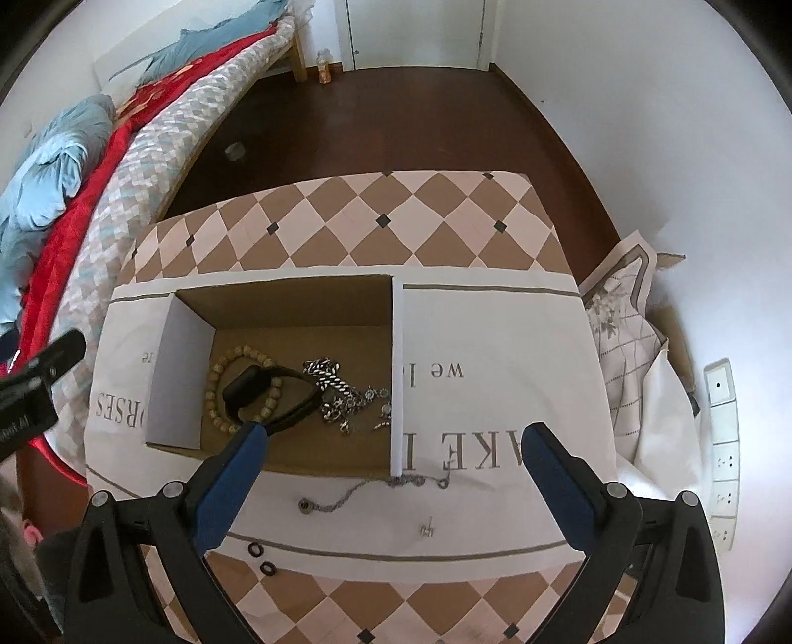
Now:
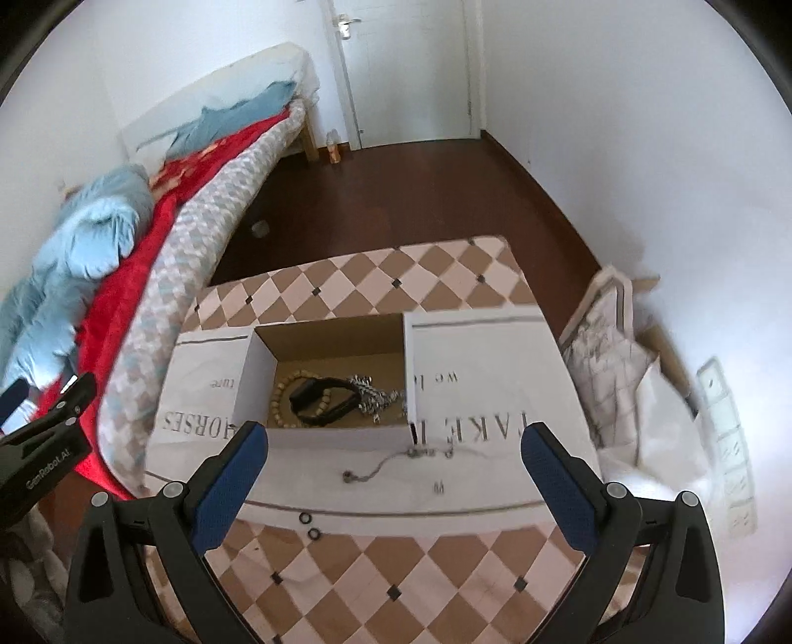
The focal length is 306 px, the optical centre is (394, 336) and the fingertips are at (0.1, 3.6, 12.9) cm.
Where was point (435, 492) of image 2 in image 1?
[421, 532]
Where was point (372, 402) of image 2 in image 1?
[339, 403]
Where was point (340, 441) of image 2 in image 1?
[298, 462]
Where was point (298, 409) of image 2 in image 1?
[237, 407]
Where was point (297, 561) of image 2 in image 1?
[251, 594]
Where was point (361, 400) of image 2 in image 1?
[323, 399]
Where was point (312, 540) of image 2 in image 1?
[266, 575]
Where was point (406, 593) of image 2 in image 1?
[380, 638]
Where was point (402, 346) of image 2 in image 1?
[388, 317]
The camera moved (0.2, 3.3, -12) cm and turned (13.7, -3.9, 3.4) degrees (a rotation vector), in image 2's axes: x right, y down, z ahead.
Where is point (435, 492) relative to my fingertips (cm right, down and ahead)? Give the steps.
In image 1: (421, 532)
Lens distortion: too large to triangulate
Depth by eye ≈ 27.1 cm
Right of the camera ≈ 4.0 cm
Down from the camera ≈ 15.3 cm
Offset = (right, down, depth) - fingertips = (4.0, 15.3, 27.1) - (0.1, 3.6, 12.9) = (3.9, 11.7, 14.2) cm
Between the fingers? no
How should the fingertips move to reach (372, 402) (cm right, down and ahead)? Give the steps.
In image 1: (339, 403)
Lens distortion: small
Without the rotation = (339, 403) rotated by (-13.7, 3.9, -3.4) degrees = (363, 487)
Disparity in y = 487 - 402 = 85 px
Pixels from centre = 487 - 336 = 151 px
Depth = (focal length × move down - pixels from centre × move ahead) / disparity = (306 × 3.3 - 151 × (-12)) / 85 = (1009.8 - (-1812)) / 85 = 2821.8 / 85 = 33.2 cm
Right of the camera = (x - centre x) × depth / focal length = (372 - 394) × 33.2 / 306 = -2.4 cm
Down from the camera = (y - centre y) × depth / focal length = (402 - 336) × 33.2 / 306 = 7.2 cm
Offset = (right, down, depth) - fingertips = (-2.4, 7.2, 33.2) - (0.1, 3.6, 12.9) = (-2.5, 3.6, 20.3) cm
Between the fingers? no
